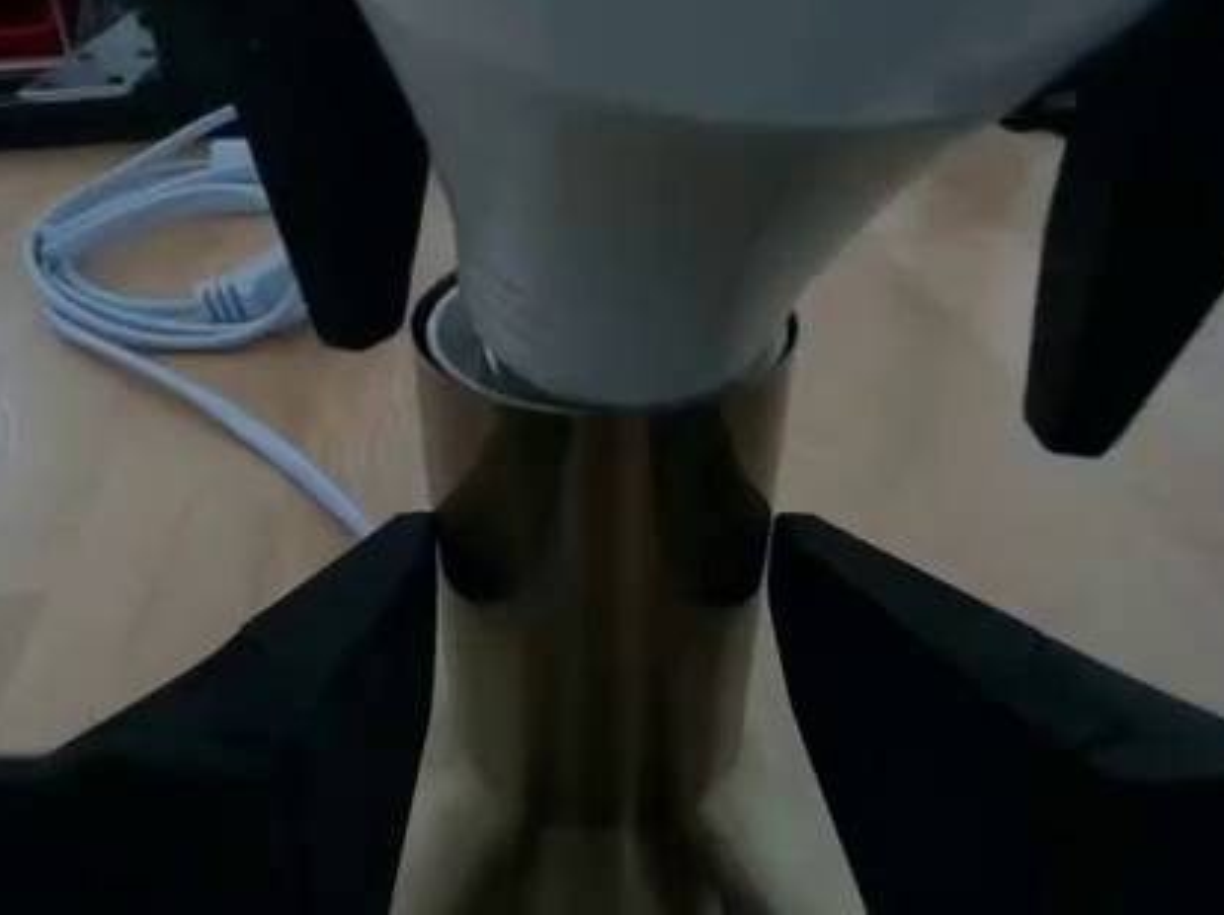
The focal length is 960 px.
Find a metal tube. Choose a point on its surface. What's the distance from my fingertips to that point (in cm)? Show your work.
Where the fingertips would meet: pixel (603, 556), depth ≈ 11.0 cm
Metal tube: pixel (603, 504), depth ≈ 7.9 cm
Ahead = object depth - fingertip depth = 7.9 - 11.0 = -3.1 cm
Right of the fingertips ≈ -0.3 cm
Down from the fingertips ≈ -1.0 cm
Total distance = √(ahead² + right² + down²) = √((-3.1)² + (-0.3)² + (-1.0)²) = 3.3 cm
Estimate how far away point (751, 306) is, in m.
0.071
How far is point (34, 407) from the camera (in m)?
0.238
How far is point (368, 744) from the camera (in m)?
0.075
